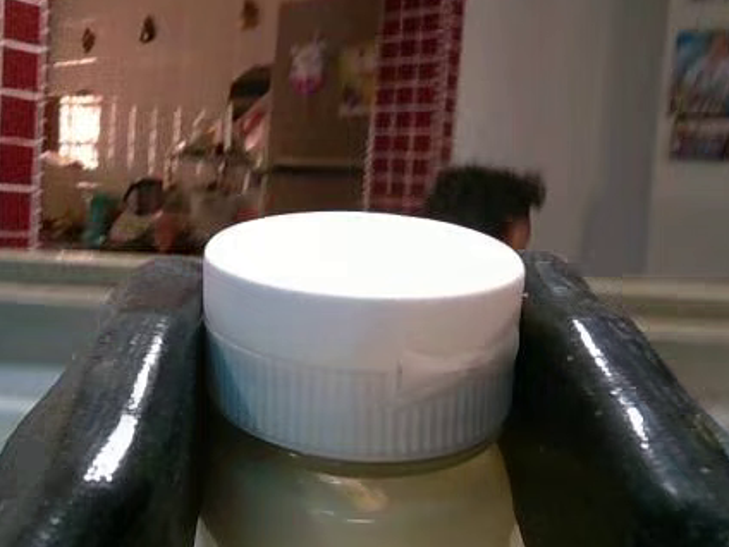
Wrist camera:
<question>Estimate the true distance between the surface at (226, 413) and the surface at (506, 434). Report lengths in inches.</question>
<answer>around 1.3 inches</answer>
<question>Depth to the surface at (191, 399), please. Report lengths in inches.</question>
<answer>around 2.7 inches</answer>
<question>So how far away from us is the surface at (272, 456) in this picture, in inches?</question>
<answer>around 2.8 inches</answer>
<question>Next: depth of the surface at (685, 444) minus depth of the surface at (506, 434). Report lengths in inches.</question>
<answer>around -0.8 inches</answer>
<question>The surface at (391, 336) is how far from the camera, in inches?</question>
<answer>around 2.6 inches</answer>
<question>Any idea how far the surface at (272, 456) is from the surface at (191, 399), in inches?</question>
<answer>around 0.4 inches</answer>
